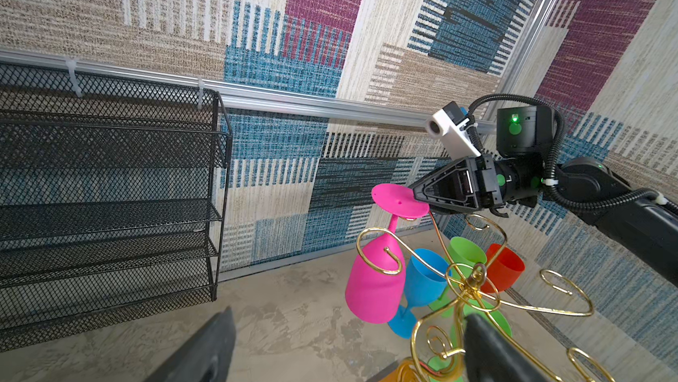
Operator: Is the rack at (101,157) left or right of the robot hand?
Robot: Confirmed: left.
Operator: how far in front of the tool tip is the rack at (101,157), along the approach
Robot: Roughly 28.2 cm ahead of the tips.
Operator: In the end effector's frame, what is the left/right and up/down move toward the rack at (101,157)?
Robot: Shift 32.9 cm left and 6.1 cm down.
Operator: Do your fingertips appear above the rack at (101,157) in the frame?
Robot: No.
